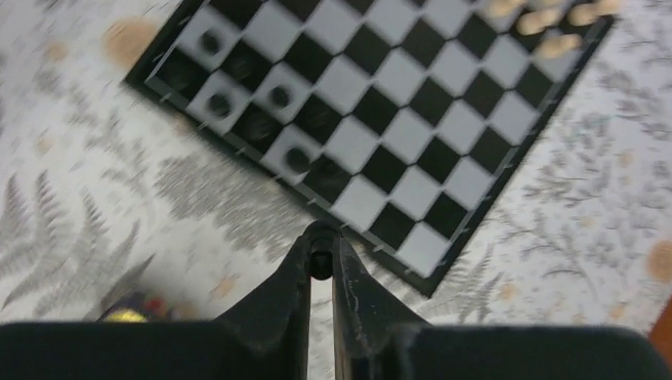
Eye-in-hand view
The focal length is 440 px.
- So how far away from us is the point at [437, 68] in this picture in m? Format: JSON
- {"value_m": 0.343}
- So how far away from us is the point at [147, 280] in this picture in m? Format: JSON
- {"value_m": 0.326}
- So how far away from us is the point at [528, 26] in this picture in m? Format: JSON
- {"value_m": 0.349}
- So how far away from us is the point at [76, 337] in this picture in m? Format: JSON
- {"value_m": 0.033}
- So how far away from us is the point at [34, 203] in this picture in m? Format: JSON
- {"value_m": 0.307}
- So how far away from us is the point at [547, 306] in this picture in m? Format: JSON
- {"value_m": 0.399}
- From where this photo was taken, how far away is the point at [43, 303] in m? Format: JSON
- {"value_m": 0.313}
